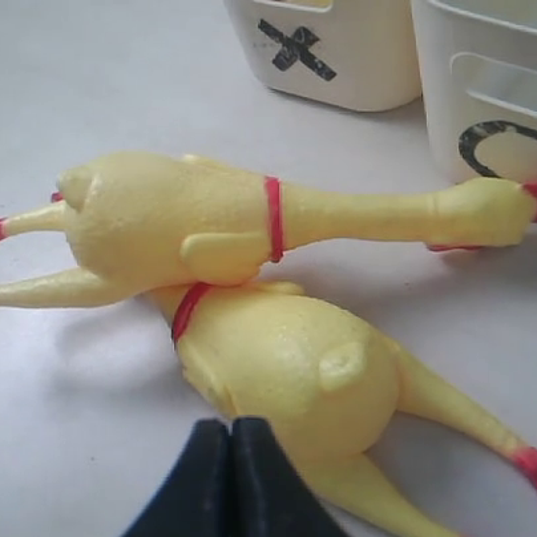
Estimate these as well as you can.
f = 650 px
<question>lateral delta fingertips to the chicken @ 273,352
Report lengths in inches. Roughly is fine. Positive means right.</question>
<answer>+1</answer>
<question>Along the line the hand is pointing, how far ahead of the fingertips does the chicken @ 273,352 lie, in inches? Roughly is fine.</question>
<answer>7</answer>
